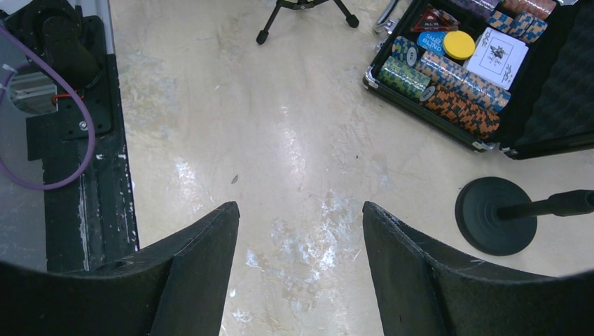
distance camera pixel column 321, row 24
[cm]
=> Roughly 49.6 centimetres.
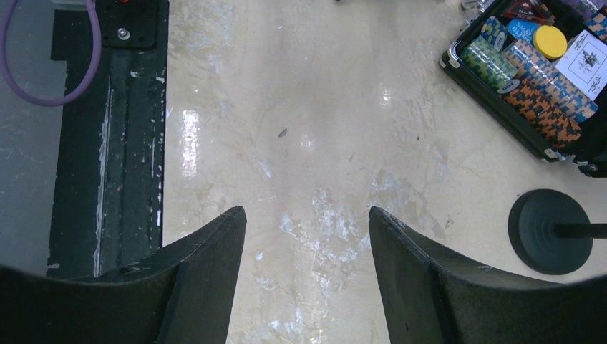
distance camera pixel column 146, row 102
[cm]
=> Roughly 37.1 centimetres.
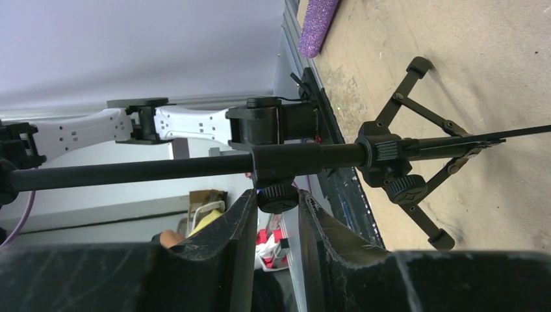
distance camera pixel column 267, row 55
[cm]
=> Roughly 71.9 centimetres.
